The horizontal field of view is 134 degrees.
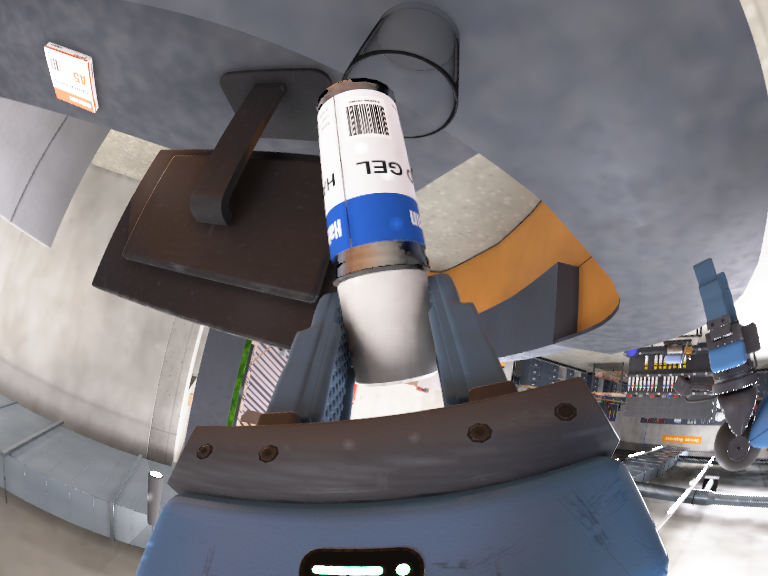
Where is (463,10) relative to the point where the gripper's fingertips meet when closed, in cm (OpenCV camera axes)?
(5.9, -22.5, 3.2)

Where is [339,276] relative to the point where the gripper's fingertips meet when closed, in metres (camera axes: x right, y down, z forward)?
(-0.021, -0.015, -0.021)

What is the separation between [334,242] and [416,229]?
35mm

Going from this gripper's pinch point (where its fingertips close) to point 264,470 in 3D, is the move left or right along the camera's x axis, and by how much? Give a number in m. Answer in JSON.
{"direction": "left", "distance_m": 0.027}

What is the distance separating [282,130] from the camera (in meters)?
0.601

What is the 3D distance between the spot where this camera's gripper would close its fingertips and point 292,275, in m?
0.289

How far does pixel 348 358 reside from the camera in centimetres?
13.9

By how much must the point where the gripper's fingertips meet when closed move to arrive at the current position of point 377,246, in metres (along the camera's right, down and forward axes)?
(-0.005, -0.026, -0.027)

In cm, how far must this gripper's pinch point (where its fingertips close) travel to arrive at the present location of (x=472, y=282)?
301.2

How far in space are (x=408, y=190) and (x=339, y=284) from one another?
0.050 meters

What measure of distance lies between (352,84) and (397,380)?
0.450 feet

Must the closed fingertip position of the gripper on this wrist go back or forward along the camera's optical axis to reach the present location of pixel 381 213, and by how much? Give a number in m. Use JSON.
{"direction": "back", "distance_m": 0.025}

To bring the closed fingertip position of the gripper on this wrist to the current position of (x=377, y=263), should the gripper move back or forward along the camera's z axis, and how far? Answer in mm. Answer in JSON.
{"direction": "back", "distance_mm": 29}

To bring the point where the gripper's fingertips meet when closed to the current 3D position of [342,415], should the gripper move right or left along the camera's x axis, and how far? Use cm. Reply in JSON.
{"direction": "left", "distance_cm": 1.7}

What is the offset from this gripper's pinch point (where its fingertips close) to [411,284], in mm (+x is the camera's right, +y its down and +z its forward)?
(8, -12, -25)

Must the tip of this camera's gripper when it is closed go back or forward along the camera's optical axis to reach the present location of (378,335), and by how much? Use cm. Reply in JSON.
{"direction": "back", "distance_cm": 3.0}

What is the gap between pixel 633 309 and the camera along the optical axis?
26.65 inches

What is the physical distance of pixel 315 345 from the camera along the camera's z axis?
0.112 meters

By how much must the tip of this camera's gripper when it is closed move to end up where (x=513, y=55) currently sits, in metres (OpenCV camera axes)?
(0.106, -0.206, 0.060)

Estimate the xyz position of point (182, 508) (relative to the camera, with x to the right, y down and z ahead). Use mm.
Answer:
(-41, 44, 47)
